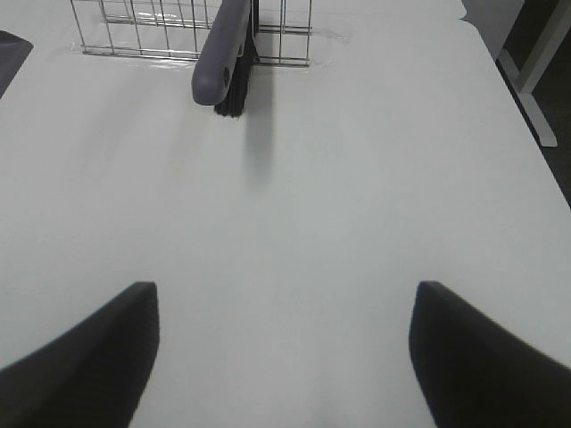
lateral/vertical alignment correction for the brush handle at (223, 48)
Give it in inches. left: 1.9 inches / up: 2.2 inches
